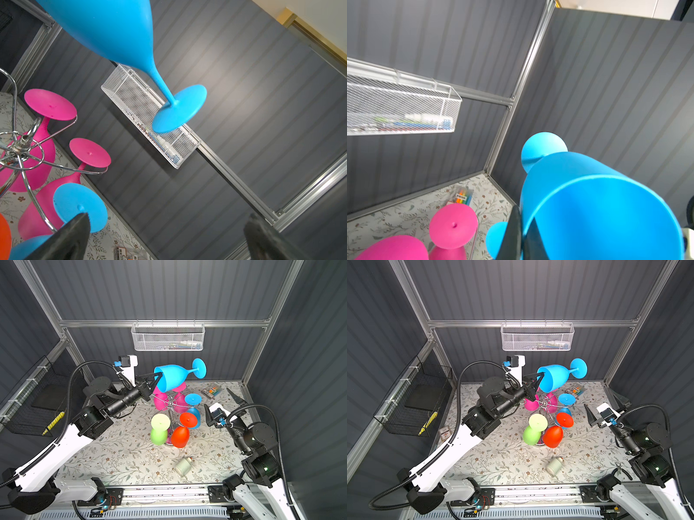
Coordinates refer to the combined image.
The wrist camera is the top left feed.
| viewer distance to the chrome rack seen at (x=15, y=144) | 7.5 in |
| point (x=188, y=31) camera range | 24.8 in |
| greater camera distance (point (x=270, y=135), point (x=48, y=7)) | point (x=270, y=135) |
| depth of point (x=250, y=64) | 23.4 in |
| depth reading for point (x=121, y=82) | 21.7 in |
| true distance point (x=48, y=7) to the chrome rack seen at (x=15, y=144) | 6.5 in |
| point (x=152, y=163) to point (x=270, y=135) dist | 18.4 in |
